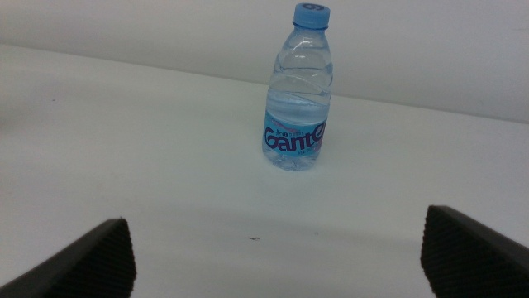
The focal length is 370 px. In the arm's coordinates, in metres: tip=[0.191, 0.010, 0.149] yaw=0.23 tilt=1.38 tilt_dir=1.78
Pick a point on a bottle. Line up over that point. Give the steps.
Bottle: pixel (298, 96)
Where the gripper would land: below the image
Error right in the image ≈ 0.031 m
Error up in the image ≈ 0.234 m
Image right, in the arm's axes = (cos(yaw), sin(yaw)) = (cos(0.23), sin(0.23)) = (0.974, 0.228)
Image up, in the arm's axes = (-sin(yaw), cos(yaw)) = (-0.228, 0.974)
Move = error right * image right + error up * image up = 0.031 * (0.974, 0.228) + 0.234 * (-0.228, 0.974) = (-0.023, 0.235) m
Target = tip + move = (0.191, 0.010) + (-0.023, 0.235) = (0.168, 0.245) m
Length of the move = sqrt((-0.023)^2 + 0.235^2) = 0.236 m
Lined up already (within 0.02 m)? 0.236 >= 0.02, so no
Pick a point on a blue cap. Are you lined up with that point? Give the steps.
Blue cap: pixel (311, 13)
Where the gripper would land: below the image
Error right in the image ≈ 0.028 m
Error up in the image ≈ 0.232 m
Image right, in the arm's axes = (cos(yaw), sin(yaw)) = (cos(0.23), sin(0.23)) = (0.974, 0.228)
Image up, in the arm's axes = (-sin(yaw), cos(yaw)) = (-0.228, 0.974)
Move = error right * image right + error up * image up = 0.028 * (0.974, 0.228) + 0.232 * (-0.228, 0.974) = (-0.026, 0.232) m
Target = tip + move = (0.191, 0.010) + (-0.026, 0.232) = (0.165, 0.242) m
Length of the move = sqrt((-0.026)^2 + 0.232^2) = 0.233 m
Lined up (within 0.02 m)? 0.233 >= 0.02, so no
